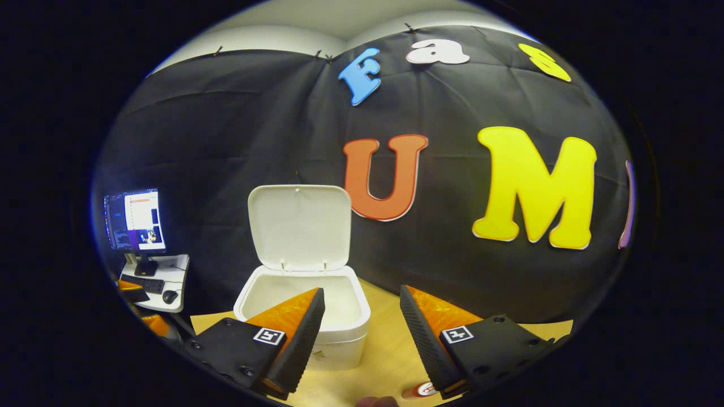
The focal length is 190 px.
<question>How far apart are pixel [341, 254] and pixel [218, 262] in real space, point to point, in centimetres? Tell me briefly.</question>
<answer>Measured in 3D, the distance from pixel [341, 254] to pixel [218, 262] is 89.7 centimetres.</answer>
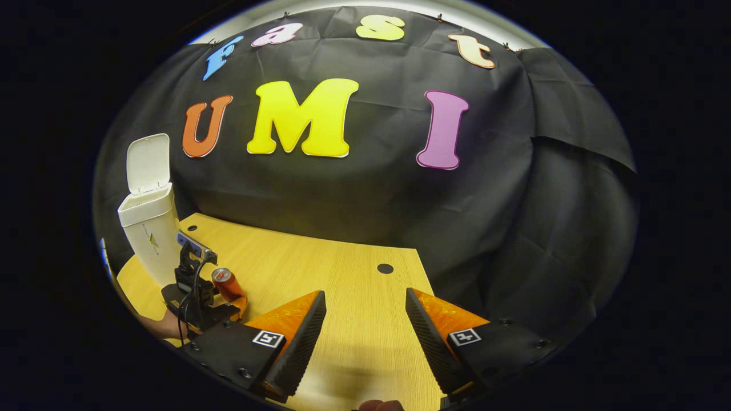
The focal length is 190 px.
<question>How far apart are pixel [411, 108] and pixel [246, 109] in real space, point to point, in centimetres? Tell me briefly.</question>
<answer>Measured in 3D, the distance from pixel [411, 108] to pixel [246, 109] is 56.6 centimetres.</answer>
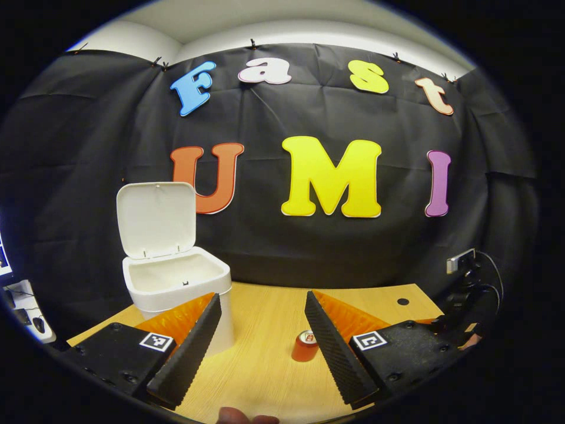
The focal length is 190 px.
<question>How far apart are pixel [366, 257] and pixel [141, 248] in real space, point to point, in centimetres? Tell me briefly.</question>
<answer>Measured in 3D, the distance from pixel [366, 257] to pixel [141, 248] is 69.0 centimetres.</answer>
